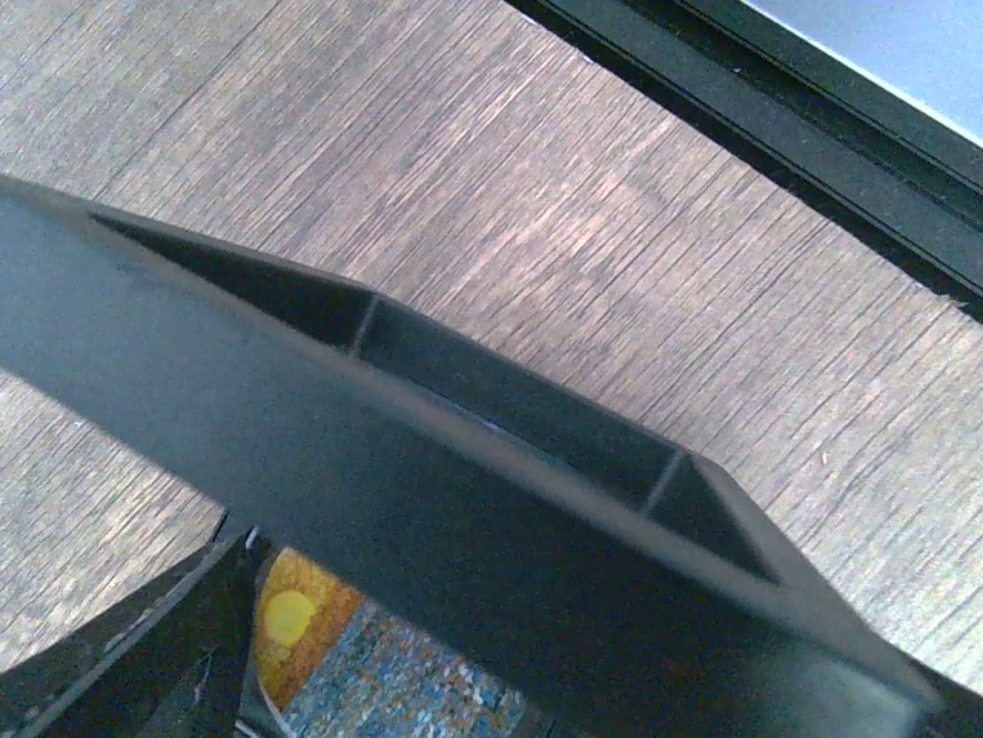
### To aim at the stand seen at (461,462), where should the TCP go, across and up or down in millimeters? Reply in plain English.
Correction is 2 millimetres left and 53 millimetres up.

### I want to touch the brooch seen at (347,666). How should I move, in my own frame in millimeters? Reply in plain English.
23 millimetres left, 8 millimetres down and 9 millimetres back.

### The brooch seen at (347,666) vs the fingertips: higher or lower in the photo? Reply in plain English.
In the photo, the brooch seen at (347,666) appears lower than the fingertips.

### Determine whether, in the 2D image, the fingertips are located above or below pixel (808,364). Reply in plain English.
The fingertips appear below pixel (808,364) in the 2D image.

